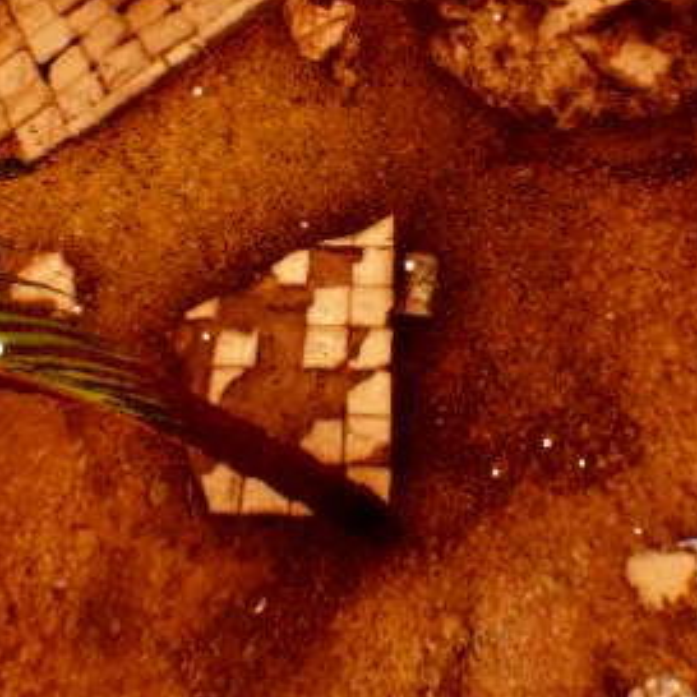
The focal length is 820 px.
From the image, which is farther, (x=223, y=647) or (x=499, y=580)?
(x=223, y=647)

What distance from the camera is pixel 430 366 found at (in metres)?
10.4

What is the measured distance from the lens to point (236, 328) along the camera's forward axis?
10.5 metres

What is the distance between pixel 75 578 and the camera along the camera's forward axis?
10866mm

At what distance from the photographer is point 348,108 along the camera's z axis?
11.6 metres

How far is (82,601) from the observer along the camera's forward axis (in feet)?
35.3

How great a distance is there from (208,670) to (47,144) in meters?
7.95

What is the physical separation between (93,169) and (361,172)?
13.9 ft

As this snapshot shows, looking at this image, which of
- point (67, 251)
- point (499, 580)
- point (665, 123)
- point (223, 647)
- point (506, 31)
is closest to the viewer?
point (499, 580)

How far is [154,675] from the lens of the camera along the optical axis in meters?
10.1

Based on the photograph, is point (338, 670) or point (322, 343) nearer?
point (338, 670)

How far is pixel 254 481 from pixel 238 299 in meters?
2.32

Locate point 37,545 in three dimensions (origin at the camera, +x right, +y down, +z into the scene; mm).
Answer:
(-3993, 2370, 11244)

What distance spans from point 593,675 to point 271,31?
952 centimetres

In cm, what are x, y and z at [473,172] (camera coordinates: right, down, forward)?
(177, -253, 1132)

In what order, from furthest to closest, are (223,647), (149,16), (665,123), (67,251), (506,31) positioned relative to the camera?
(149,16), (67,251), (506,31), (665,123), (223,647)

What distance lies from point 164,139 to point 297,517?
5869 mm

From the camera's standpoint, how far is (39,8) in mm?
14050

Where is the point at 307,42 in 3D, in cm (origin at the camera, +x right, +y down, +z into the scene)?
(-62, -461, 1159)

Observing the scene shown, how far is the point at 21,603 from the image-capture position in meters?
11.1

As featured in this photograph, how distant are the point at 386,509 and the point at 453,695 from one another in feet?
5.95

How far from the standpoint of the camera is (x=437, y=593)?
9.34m

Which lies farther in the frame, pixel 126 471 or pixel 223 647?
pixel 126 471
